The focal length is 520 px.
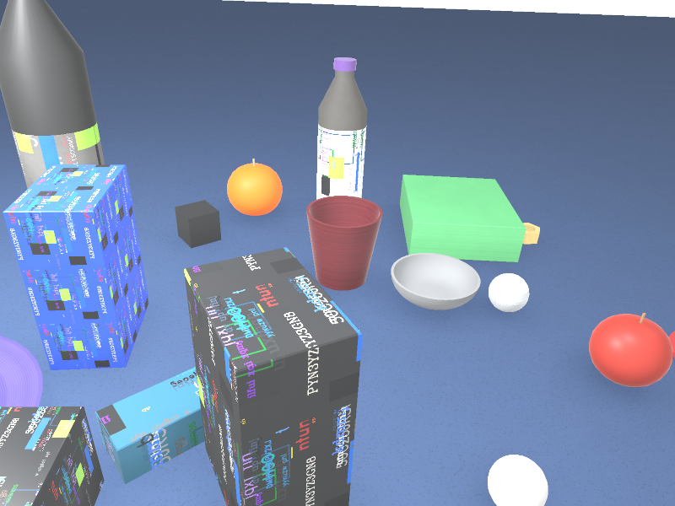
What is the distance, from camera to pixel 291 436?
0.284m

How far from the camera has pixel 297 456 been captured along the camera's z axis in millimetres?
294

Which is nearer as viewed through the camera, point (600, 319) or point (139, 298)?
point (139, 298)

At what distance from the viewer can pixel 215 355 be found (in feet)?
0.931

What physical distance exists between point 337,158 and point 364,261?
0.658 ft

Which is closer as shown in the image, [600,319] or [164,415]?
[164,415]

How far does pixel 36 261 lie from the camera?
1.363 feet

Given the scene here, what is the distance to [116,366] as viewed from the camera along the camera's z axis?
47.5 centimetres

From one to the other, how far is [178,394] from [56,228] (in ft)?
0.522

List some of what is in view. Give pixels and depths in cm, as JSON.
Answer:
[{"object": "bowl", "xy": [434, 280], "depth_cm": 62.1}, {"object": "bottle", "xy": [342, 135], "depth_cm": 71.1}, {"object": "cube", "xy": [198, 223], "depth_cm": 66.6}, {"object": "box", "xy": [274, 380], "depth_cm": 25.9}]

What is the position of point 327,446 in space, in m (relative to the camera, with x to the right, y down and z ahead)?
(-0.006, 0.113, 0.303)

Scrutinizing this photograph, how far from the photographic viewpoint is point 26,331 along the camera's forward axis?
0.517 m

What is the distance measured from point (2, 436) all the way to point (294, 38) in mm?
2401

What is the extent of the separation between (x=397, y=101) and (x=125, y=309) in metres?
1.116

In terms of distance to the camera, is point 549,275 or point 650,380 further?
point 549,275

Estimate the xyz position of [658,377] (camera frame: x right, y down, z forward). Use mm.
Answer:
(280, 109, 455)

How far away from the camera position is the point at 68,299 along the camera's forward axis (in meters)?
0.436

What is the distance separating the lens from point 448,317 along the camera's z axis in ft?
1.855
